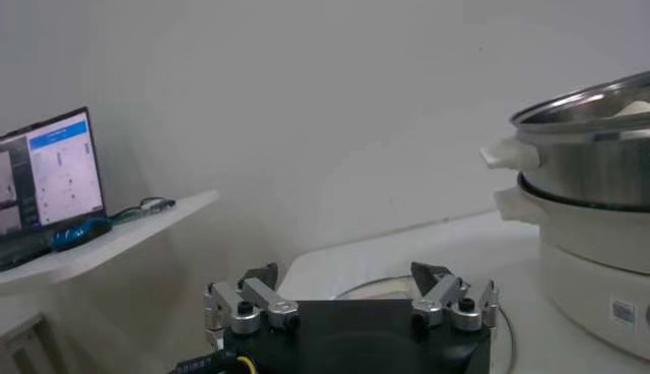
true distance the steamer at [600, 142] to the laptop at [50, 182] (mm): 970
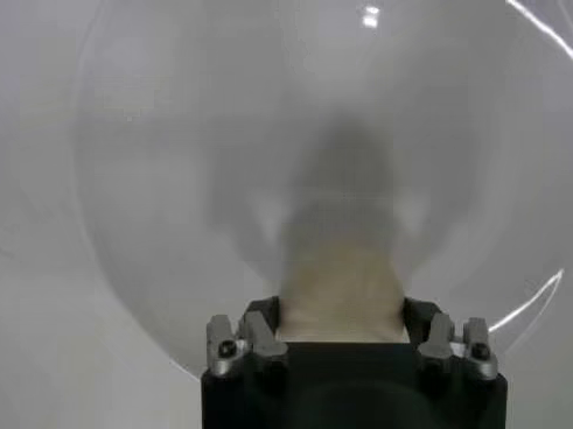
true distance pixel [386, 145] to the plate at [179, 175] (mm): 133
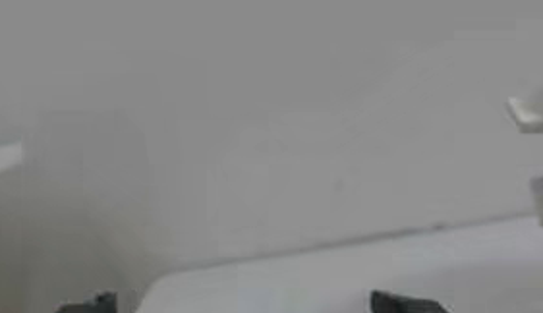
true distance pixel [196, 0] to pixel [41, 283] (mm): 439
